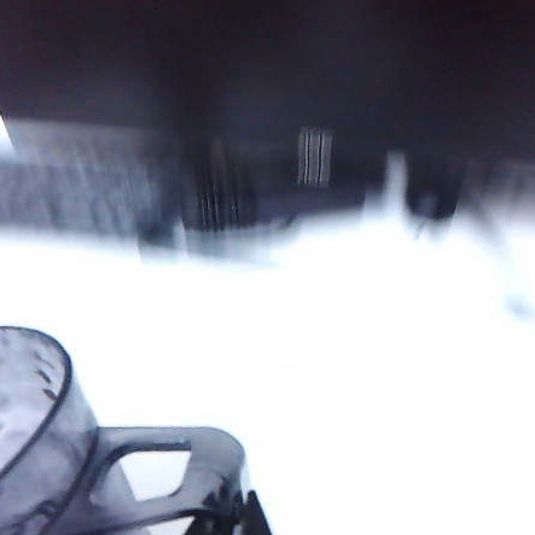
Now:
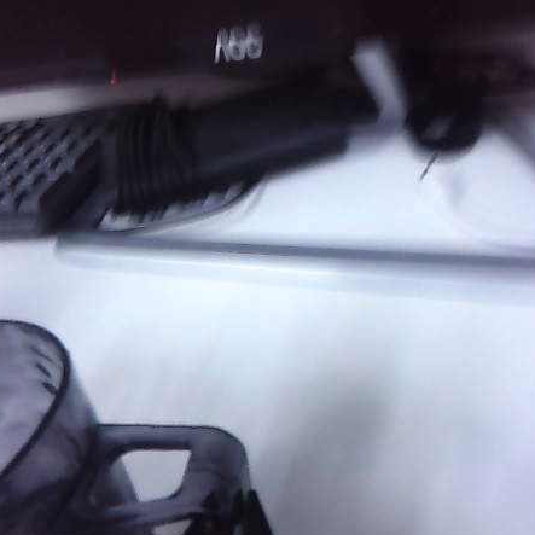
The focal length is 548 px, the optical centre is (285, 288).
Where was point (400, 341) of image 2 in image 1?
[397, 344]
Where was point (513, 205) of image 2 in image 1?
[473, 266]
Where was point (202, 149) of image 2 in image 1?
[259, 191]
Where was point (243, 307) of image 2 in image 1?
[291, 310]
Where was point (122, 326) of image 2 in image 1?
[202, 312]
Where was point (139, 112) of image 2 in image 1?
[209, 153]
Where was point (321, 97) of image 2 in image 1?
[349, 167]
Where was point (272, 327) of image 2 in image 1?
[312, 326]
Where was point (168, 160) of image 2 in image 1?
[234, 195]
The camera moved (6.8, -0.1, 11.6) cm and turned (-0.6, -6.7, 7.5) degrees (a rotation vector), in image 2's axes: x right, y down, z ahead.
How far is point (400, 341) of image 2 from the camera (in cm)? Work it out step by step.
Match in image 1: (397, 344)
Lens distortion: small
With the camera's turn undone = (397, 344) rotated by (0.6, 6.7, -7.5) degrees = (472, 320)
Disparity in x = 472 − 400 = 72 px
Pixels from centre = 472 − 285 = 187 px
Depth = (focal length × move right − pixels from centre × move ahead) / disparity = (548 × 6.8 − 187 × 11.6) / 72 = (3726.4 − 2169.2) / 72 = 1557.2 / 72 = 21.6 cm
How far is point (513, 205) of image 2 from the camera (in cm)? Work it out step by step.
Match in image 1: (473, 266)
Lens distortion: small
With the camera's turn undone = (473, 266) rotated by (0.6, 6.7, -7.5) degrees = (543, 229)
Disparity in x = 543 − 513 = 30 px
Pixels from centre = 543 − 285 = 258 px
Depth = (focal length × move right − pixels from centre × move ahead) / disparity = (548 × 6.8 − 258 × 11.6) / 30 = (3726.4 − 2992.8) / 30 = 733.6 / 30 = 24.5 cm
